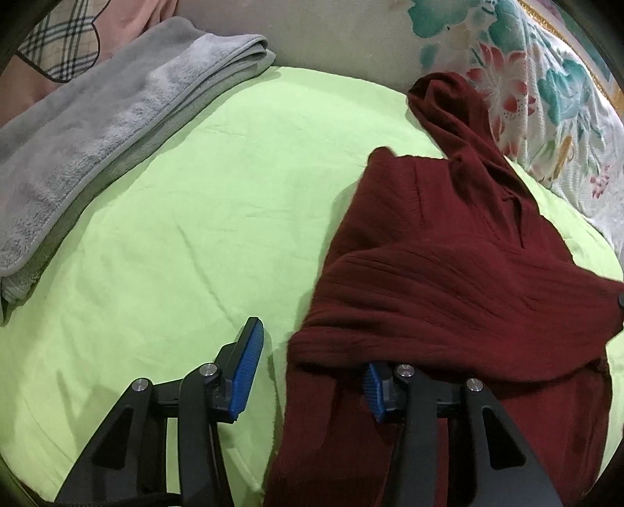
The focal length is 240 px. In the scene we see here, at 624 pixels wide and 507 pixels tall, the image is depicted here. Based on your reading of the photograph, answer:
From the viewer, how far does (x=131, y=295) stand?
0.12 metres

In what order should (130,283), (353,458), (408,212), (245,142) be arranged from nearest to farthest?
(353,458), (130,283), (408,212), (245,142)

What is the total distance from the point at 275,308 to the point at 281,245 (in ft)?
0.14

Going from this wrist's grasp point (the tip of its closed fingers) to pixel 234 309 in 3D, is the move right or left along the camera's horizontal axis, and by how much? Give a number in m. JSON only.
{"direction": "left", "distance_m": 0.039}

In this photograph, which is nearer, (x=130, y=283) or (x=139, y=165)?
(x=130, y=283)

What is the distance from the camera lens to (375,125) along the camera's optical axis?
0.24 metres

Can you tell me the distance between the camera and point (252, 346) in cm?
9.9

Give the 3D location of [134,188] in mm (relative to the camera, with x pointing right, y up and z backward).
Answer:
(-145, 62, -158)

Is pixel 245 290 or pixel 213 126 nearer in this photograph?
pixel 245 290

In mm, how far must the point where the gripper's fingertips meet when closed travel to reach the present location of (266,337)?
24

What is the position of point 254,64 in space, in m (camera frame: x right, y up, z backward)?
(-0.074, 0.278, -0.249)

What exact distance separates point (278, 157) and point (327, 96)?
0.497ft

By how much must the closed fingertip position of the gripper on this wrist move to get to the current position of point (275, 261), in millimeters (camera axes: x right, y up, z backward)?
(-19, 36, -14)

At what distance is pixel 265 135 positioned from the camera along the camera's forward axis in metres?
0.21

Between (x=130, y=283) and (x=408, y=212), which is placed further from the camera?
(x=408, y=212)

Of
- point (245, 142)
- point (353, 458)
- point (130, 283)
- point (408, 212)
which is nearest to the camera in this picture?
point (353, 458)

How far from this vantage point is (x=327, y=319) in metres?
0.11

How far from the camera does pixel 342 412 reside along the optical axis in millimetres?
99

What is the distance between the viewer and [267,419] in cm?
9.6

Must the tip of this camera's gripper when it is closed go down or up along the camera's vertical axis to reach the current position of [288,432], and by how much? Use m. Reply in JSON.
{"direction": "down", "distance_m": 0.043}

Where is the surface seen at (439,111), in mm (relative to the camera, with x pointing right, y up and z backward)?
(175, 200, -238)

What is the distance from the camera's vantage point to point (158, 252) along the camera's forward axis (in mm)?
133

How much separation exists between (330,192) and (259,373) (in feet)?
0.45

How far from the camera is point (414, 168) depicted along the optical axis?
203mm

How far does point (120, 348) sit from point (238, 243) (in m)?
0.10

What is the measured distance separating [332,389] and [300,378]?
0.02m

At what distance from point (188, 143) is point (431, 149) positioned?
27.2cm
